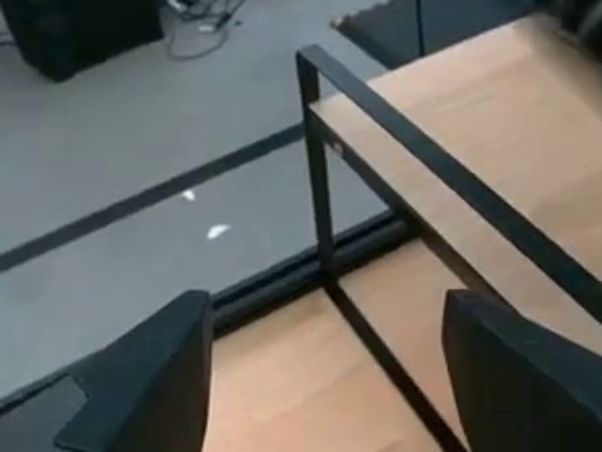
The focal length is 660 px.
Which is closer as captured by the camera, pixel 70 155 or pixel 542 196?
pixel 542 196

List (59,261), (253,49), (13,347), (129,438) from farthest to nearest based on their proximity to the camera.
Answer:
(253,49)
(59,261)
(13,347)
(129,438)

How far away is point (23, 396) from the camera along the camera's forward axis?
0.390 meters

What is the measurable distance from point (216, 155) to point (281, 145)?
196 millimetres

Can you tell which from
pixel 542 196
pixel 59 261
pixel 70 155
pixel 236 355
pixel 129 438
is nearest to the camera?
pixel 129 438

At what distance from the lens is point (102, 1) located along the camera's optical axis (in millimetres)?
2283

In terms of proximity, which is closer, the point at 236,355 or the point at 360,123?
the point at 360,123

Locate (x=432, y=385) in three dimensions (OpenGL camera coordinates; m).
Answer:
(0.075, -0.091, -0.384)

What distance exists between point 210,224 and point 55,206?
486mm

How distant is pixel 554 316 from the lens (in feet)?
0.764

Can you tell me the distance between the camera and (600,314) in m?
0.192

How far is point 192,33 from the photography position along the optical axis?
2.469 m

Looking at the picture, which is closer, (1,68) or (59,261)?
(59,261)

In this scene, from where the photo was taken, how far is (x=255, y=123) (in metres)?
2.027

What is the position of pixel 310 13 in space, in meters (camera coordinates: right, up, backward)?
(0.031, 0.807, -2.477)

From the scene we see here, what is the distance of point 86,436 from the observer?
6.0 cm

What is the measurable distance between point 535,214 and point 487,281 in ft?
0.133

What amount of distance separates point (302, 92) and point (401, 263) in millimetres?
162

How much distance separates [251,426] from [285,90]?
1843mm

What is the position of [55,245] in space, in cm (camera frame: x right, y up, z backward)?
(-66.7, -5.2, -175.9)

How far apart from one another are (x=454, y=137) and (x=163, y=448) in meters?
0.258

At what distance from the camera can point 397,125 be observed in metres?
0.266

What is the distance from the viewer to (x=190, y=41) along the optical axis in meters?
2.434
